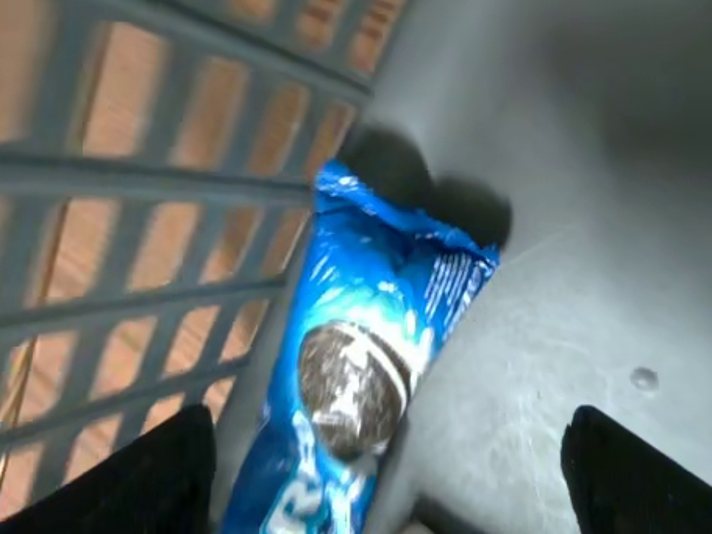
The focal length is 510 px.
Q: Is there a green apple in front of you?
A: No, there isn't.
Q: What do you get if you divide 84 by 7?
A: Dividing 84 by 7 gives 12.
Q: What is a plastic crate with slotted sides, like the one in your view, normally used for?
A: Holding or carrying things
Q: What's the sideways correction so the jaws line up with the cookie packet at 350,361 in mm? Format: JSON Count right as positive.
A: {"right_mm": -10}
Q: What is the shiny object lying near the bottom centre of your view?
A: A blue snack packet
Q: What's the camera depth reading for the cookie packet at 350,361 in mm? Format: JSON
A: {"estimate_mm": 158}
